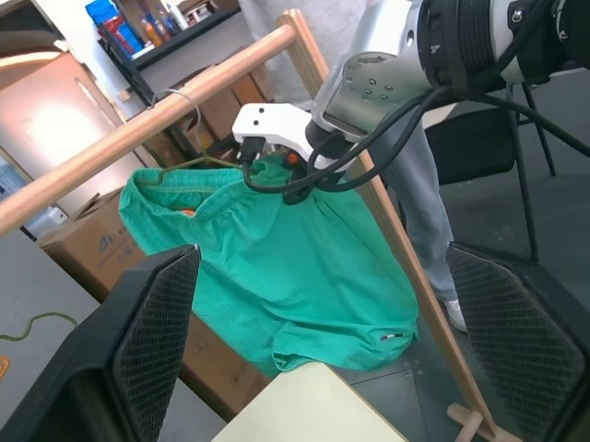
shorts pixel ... (285,268)
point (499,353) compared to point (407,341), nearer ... point (499,353)
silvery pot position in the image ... Can't see any silvery pot
